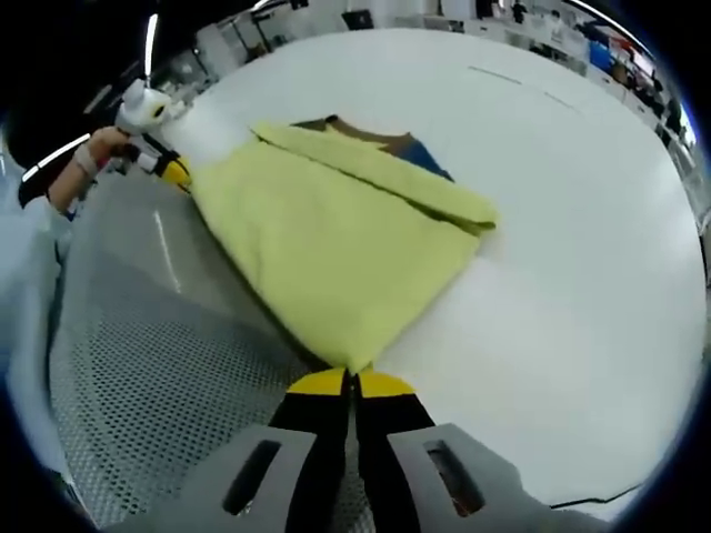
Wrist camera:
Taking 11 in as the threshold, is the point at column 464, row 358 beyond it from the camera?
no
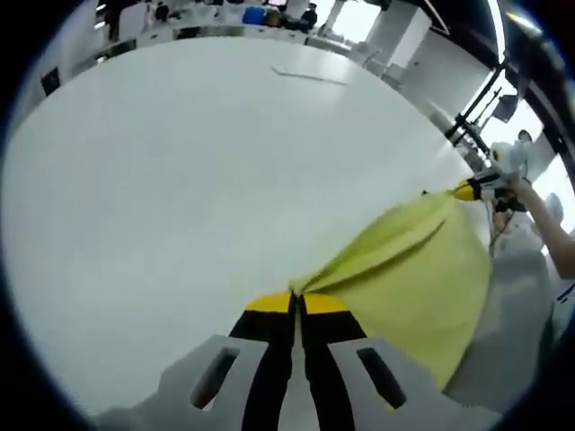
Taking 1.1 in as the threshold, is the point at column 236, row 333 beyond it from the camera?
yes
